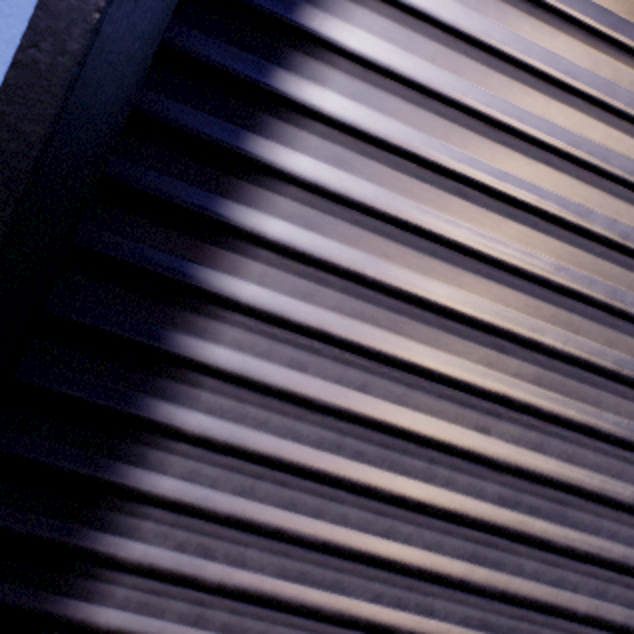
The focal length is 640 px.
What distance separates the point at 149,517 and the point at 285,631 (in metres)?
0.38

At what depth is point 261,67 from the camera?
1.21m

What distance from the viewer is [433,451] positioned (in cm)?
142

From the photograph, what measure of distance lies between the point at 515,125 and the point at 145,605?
121 cm

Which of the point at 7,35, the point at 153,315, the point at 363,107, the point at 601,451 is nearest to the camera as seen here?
the point at 7,35

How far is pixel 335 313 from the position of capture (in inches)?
52.7

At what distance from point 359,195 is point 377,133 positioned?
13 cm

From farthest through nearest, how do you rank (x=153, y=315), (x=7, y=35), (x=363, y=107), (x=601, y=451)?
(x=601, y=451)
(x=153, y=315)
(x=363, y=107)
(x=7, y=35)

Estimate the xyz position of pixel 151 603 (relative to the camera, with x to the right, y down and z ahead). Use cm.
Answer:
(-30, 54, 147)

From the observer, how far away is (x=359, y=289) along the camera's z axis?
4.36 feet

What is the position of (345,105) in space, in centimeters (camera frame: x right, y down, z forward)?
(6, -42, 123)

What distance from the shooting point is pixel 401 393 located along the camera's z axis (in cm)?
139

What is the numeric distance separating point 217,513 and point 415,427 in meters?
0.43

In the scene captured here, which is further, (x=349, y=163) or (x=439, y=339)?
(x=439, y=339)

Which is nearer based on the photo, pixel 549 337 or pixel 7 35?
pixel 7 35

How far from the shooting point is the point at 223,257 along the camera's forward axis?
4.27ft

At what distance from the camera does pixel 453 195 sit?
4.22ft

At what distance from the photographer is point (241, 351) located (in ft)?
4.43

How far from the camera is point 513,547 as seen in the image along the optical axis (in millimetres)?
1488

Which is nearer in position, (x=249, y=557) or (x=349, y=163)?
(x=349, y=163)

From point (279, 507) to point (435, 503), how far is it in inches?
12.9

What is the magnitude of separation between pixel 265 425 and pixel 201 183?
50 cm

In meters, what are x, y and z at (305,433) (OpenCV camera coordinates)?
(-0.01, 0.22, 1.40)
